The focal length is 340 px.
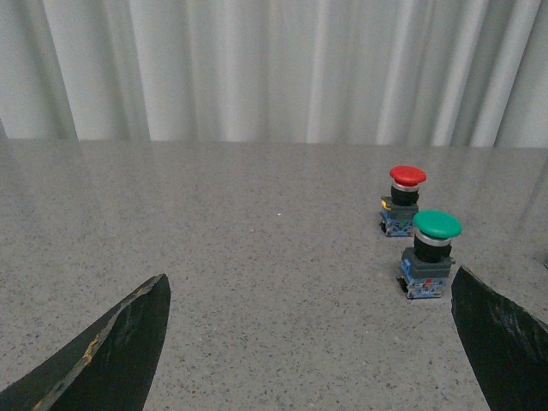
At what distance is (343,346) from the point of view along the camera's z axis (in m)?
0.260

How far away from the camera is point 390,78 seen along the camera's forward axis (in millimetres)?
622

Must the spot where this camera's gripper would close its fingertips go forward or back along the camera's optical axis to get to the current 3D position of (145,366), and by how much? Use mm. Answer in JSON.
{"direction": "back", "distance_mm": 18}

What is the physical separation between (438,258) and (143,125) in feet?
1.975

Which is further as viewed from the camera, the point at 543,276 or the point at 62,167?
the point at 62,167

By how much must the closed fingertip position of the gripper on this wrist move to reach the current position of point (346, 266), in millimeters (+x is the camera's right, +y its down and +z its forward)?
(63, 38, 243)

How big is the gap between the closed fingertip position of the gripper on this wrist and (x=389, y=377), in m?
0.182

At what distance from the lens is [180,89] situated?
642mm

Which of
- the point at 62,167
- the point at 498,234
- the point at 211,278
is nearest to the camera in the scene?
the point at 211,278

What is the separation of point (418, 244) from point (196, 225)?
9.69 inches

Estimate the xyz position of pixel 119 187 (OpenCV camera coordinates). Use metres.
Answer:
(-0.224, -0.033, 0.495)

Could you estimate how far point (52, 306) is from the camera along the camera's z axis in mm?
291

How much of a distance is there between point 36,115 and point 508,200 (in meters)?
0.838

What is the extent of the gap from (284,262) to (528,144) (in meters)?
0.621

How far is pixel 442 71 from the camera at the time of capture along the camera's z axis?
630mm

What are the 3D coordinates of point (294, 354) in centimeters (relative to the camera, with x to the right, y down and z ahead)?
(1.5, 10.7, 25.3)

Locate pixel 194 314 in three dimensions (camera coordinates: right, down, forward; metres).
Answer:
(-0.066, 0.087, 0.286)

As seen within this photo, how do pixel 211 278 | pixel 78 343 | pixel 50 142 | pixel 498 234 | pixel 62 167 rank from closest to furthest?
pixel 78 343 → pixel 211 278 → pixel 498 234 → pixel 62 167 → pixel 50 142

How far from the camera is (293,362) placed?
0.809 feet

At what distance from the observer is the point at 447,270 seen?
0.286 metres

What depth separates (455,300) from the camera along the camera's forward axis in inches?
3.86

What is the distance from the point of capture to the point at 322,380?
9.22 inches

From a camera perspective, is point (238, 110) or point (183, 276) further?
point (238, 110)

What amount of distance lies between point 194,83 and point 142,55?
10.0 cm

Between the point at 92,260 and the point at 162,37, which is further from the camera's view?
the point at 162,37

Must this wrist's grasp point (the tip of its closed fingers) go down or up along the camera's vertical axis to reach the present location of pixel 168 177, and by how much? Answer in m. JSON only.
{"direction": "up", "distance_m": 0.070}

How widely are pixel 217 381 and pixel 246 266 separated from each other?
12.6 centimetres
